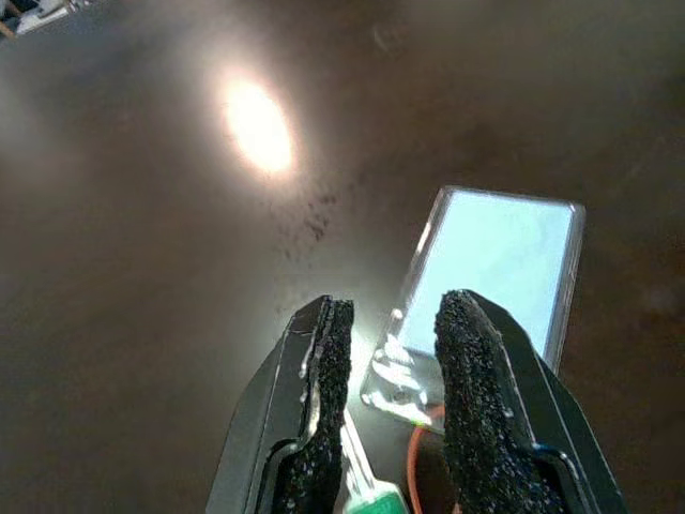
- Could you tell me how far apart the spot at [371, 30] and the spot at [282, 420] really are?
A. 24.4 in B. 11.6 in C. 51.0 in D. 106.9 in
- B.
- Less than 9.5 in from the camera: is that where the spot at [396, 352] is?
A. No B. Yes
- B.
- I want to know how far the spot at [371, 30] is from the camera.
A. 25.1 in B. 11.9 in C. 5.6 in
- B.
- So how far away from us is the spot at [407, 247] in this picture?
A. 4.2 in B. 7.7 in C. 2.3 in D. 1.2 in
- B.
